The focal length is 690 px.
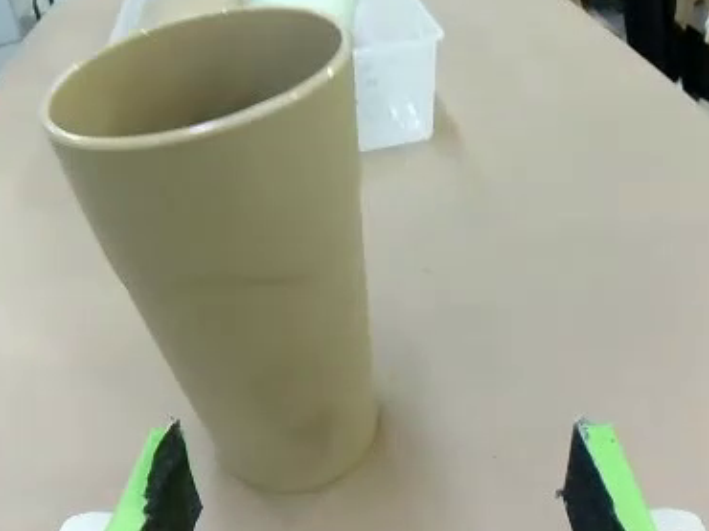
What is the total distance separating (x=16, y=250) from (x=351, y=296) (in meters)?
0.29

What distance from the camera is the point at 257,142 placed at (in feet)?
0.51

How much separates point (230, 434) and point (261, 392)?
3.2 cm

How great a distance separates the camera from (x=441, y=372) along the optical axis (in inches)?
11.42

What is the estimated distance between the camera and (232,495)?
10.09 inches

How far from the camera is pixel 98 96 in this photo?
196mm

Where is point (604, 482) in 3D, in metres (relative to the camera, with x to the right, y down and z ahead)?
(0.043, 0.038, 0.110)

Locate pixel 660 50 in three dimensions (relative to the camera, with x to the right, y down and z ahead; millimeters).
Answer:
(921, -643, 1889)

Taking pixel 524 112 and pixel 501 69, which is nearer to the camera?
pixel 524 112

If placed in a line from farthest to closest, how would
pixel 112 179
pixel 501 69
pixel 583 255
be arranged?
pixel 501 69 > pixel 583 255 > pixel 112 179

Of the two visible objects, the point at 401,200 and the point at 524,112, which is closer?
the point at 401,200

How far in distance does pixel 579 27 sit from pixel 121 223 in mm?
495

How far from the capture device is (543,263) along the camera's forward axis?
0.33 metres

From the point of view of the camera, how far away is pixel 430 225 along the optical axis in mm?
369

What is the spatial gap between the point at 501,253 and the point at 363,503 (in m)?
0.15

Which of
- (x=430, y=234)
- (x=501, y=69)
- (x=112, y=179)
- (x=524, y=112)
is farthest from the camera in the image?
(x=501, y=69)

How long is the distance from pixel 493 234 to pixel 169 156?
0.23 metres

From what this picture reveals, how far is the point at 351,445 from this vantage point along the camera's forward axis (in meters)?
0.25

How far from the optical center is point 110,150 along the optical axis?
0.15 m

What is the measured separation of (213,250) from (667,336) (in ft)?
0.69

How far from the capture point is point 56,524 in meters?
0.25

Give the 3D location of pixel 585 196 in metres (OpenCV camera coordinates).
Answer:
(0.128, -0.038, 0.369)

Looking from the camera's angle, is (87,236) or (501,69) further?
(501,69)
